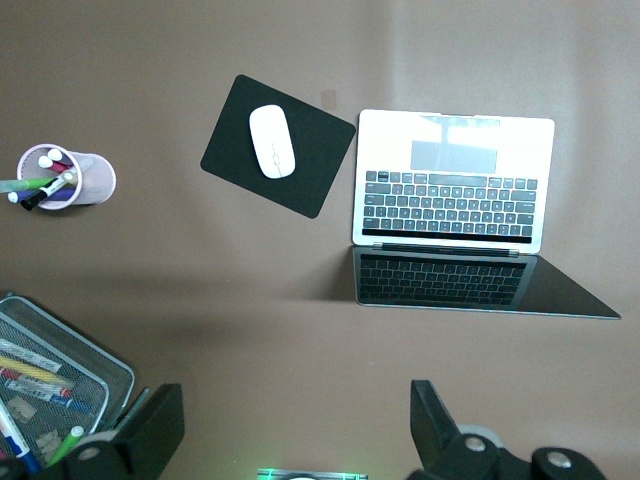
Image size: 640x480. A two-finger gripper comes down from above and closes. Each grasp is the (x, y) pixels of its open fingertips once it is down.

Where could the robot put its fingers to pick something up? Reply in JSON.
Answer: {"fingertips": [[250, 148], [296, 137]]}

